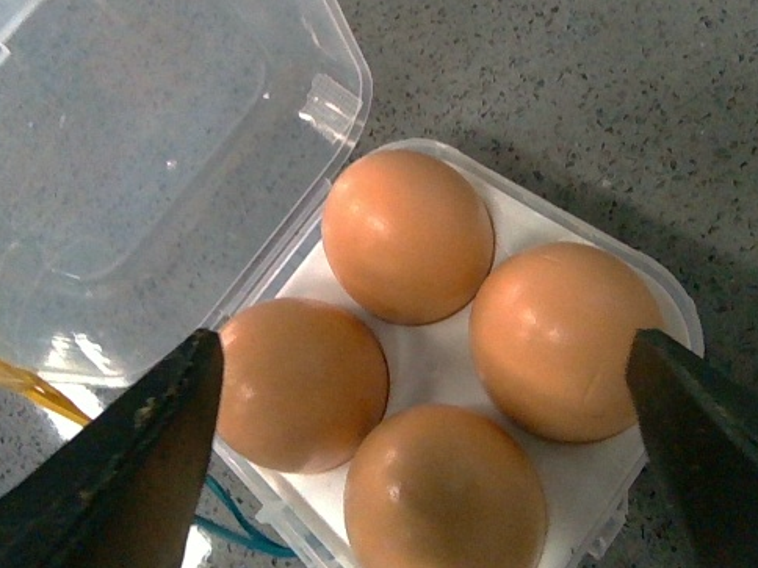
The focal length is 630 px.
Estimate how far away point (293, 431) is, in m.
0.136
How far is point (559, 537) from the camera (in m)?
0.129
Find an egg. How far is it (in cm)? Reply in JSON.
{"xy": [304, 374], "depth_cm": 13.9}
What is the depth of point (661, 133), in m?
0.188
